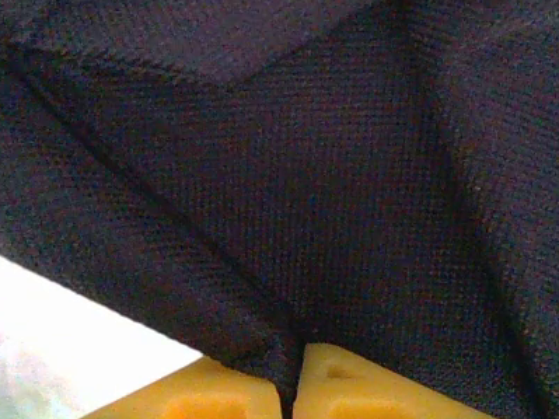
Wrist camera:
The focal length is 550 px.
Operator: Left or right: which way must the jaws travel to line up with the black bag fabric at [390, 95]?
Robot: Right.
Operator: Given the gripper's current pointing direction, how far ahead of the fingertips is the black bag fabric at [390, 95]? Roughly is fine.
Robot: 3 cm.
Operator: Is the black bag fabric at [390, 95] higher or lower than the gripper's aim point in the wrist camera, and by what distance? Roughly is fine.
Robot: Up 4 cm.
